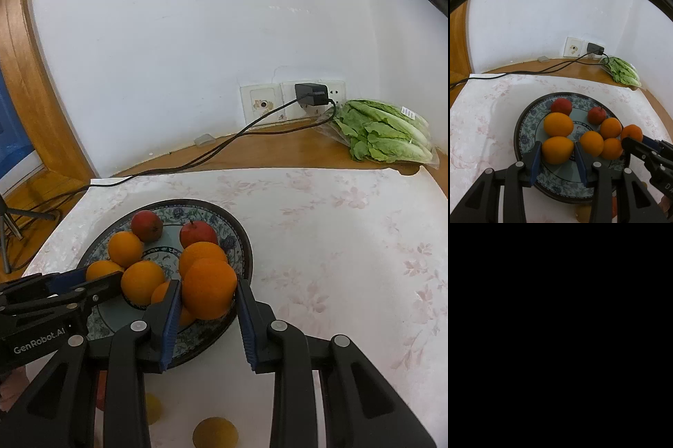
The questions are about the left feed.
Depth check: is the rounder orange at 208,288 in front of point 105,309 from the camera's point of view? Yes.
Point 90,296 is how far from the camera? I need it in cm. 11.8
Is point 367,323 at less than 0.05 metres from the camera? No.
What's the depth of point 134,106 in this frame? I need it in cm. 32.5
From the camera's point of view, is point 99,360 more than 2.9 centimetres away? Yes.
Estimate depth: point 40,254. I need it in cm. 23.6
